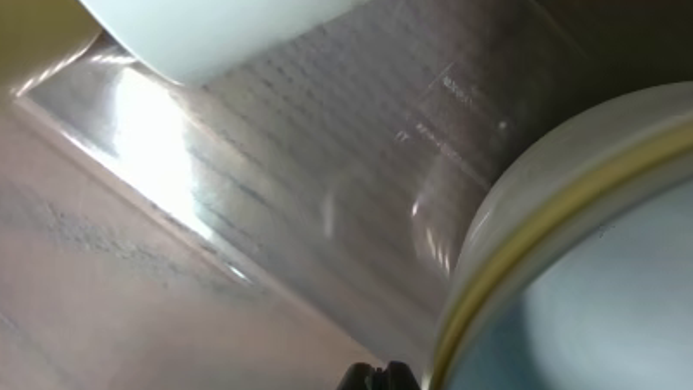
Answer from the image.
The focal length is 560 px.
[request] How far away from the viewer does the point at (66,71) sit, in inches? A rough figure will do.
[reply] 6 inches or so.
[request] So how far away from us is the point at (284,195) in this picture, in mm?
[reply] About 149 millimetres.
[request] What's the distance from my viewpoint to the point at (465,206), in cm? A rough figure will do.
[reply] Maybe 14 centimetres.
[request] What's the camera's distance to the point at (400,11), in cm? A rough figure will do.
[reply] Looks like 13 centimetres.
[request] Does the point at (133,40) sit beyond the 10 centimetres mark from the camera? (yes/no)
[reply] No
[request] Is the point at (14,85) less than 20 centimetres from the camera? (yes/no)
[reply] Yes
